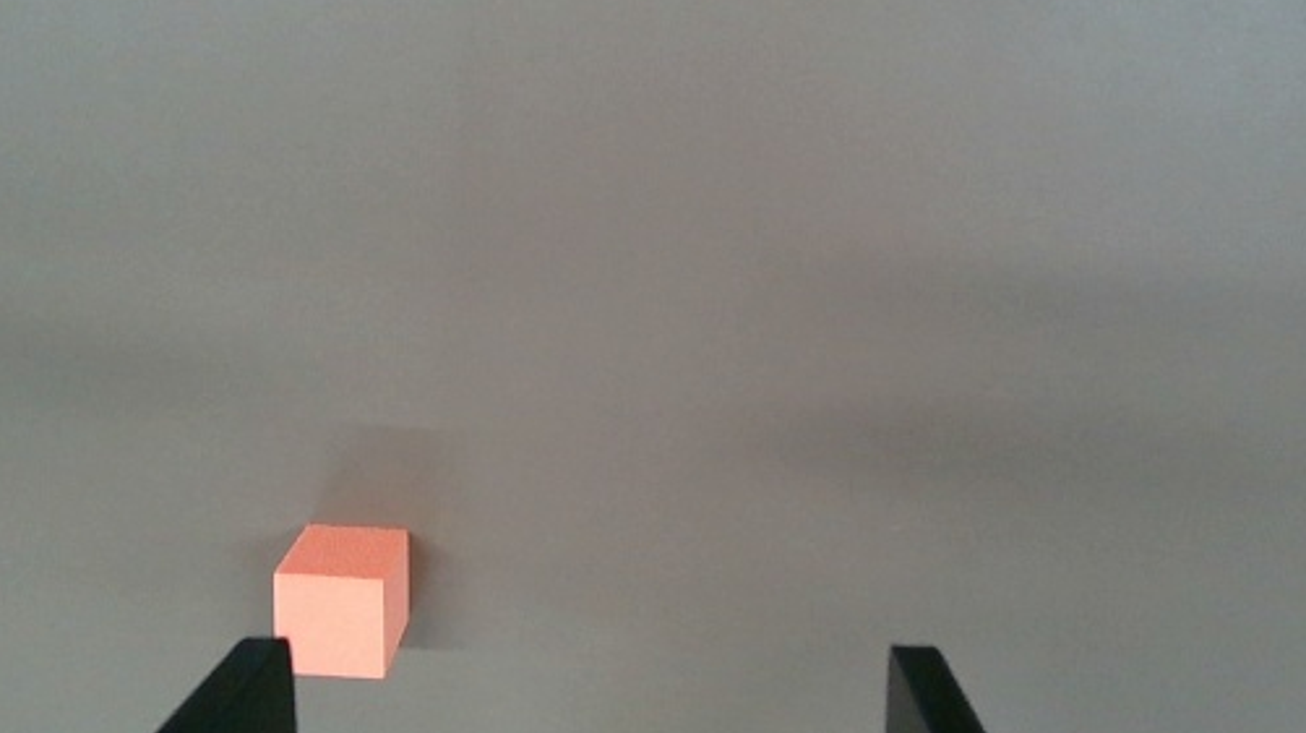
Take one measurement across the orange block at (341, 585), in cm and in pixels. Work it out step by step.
Actual span: about 8.3 cm
Endpoints: (341, 528), (341, 676)
Span in pixels = 676 - 528 = 148 px
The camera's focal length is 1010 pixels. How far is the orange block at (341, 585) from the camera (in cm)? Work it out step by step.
Depth = focal length * actual span / span in pixels = 1010 * 8.3 / 148 = 56.6 cm
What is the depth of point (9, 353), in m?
0.570
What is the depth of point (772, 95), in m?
0.545
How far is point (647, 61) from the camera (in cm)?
53.8
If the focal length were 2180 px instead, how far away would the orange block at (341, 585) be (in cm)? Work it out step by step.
Depth = focal length * actual span / span in pixels = 2180 * 8.3 / 148 = 122.3 cm
